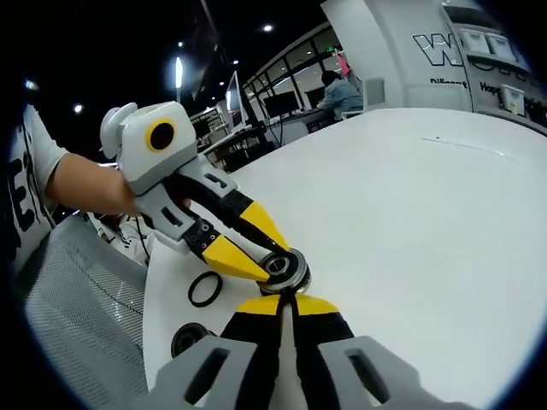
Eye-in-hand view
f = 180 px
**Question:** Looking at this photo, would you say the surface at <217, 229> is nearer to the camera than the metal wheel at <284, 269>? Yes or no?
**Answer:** no

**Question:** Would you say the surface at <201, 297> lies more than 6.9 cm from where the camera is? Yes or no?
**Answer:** yes

